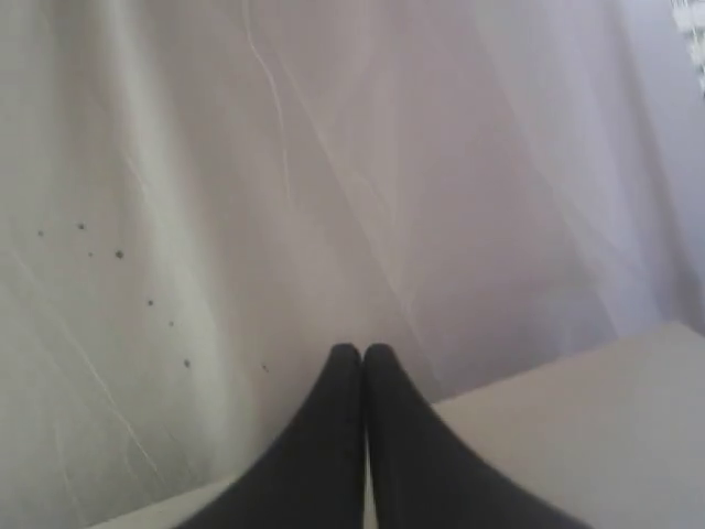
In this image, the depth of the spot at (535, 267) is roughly 711mm.
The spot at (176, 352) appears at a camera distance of 786mm.
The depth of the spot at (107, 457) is 842mm.
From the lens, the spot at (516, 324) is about 733mm away.
